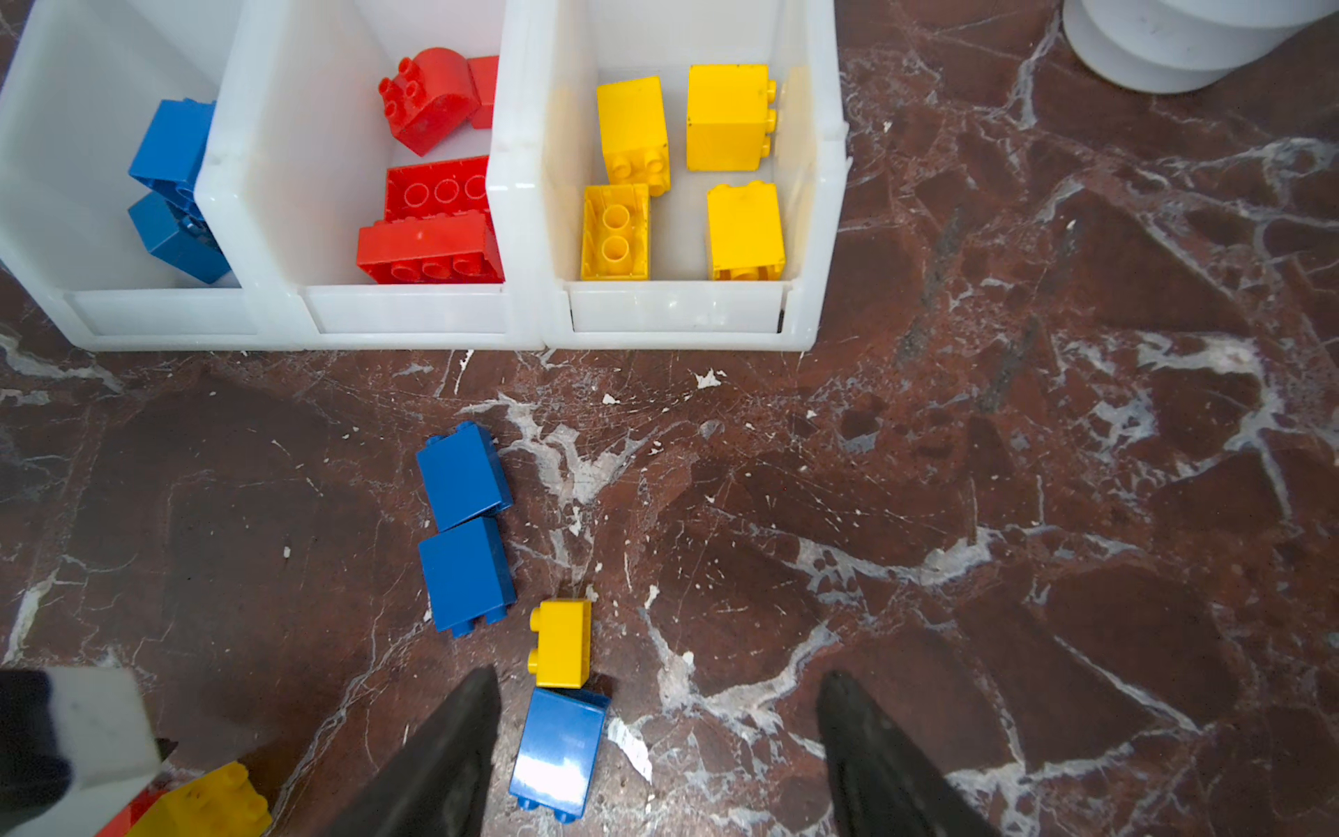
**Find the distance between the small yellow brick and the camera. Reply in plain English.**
The small yellow brick appears at a camera distance of 20.1 cm.

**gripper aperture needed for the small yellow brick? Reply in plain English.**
The small yellow brick is roughly 2.2 cm across.

